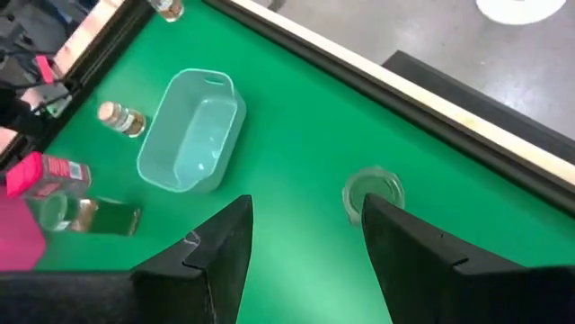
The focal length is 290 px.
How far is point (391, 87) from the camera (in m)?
0.33
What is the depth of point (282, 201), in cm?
35.4
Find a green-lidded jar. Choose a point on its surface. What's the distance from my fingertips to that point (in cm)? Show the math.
Where the fingertips would meet: at (314, 210), depth ≈ 10.9 cm
Green-lidded jar: at (99, 216), depth ≈ 36.5 cm
Forward = object depth − fingertip depth = 36.5 − 10.9 = 25.6 cm
Right of the fingertips ≈ -24.5 cm
Down from the fingertips ≈ 5.2 cm
Total distance = √(forward² + right² + down²) = √(25.6² + (-24.5)² + 5.2²) = 35.8 cm
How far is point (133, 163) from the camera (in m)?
0.46
